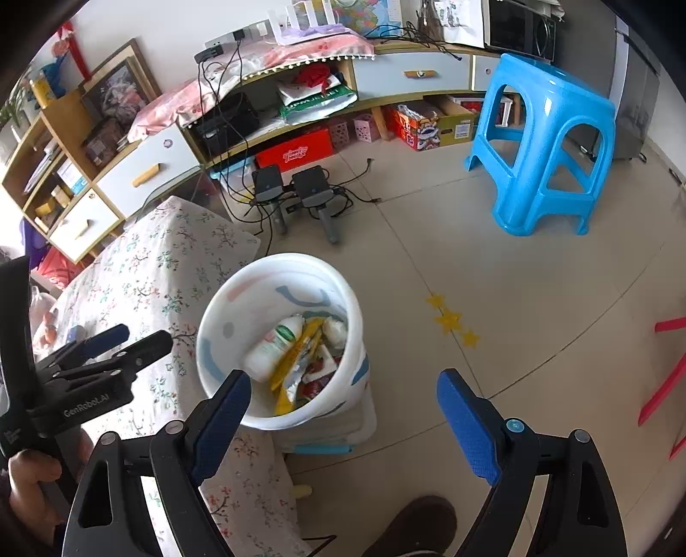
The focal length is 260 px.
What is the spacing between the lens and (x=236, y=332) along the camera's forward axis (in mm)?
323

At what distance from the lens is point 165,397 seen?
0.22 metres

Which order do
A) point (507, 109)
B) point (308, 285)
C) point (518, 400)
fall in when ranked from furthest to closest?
point (507, 109)
point (518, 400)
point (308, 285)

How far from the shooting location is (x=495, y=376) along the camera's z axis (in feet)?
1.54

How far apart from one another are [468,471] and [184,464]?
53.0 cm

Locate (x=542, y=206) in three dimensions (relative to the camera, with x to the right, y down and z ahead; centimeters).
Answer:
(51.7, -24.9, 51.5)

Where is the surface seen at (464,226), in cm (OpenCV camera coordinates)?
(33.1, -20.8, 65.5)

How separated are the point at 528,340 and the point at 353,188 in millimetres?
667

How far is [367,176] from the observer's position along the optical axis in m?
0.81

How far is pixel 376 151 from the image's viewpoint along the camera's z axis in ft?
2.87

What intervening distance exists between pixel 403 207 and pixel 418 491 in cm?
71.3

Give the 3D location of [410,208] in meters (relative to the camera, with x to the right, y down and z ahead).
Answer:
(0.191, -0.266, 0.711)

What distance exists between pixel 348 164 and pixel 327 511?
3.354 ft

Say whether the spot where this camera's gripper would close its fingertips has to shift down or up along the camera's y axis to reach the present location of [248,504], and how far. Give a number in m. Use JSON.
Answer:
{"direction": "down", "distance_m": 0.175}

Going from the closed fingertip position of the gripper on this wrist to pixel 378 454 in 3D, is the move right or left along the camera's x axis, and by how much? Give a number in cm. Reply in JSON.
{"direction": "right", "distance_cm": 6.5}

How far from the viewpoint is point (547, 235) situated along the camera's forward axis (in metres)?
0.60

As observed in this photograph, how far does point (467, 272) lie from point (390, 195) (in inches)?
13.39

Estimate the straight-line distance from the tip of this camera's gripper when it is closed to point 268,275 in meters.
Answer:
0.22

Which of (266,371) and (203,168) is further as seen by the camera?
(203,168)

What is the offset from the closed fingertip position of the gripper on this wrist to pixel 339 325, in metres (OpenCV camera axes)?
(-0.008, -0.003, 0.232)

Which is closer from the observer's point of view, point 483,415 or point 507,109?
point 483,415

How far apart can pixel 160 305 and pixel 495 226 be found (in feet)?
2.58

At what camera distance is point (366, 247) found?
67.2 centimetres

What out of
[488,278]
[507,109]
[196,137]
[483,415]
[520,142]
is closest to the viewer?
[483,415]

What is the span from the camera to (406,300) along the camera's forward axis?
586mm

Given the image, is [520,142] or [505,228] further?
[520,142]

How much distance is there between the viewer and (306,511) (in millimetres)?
406
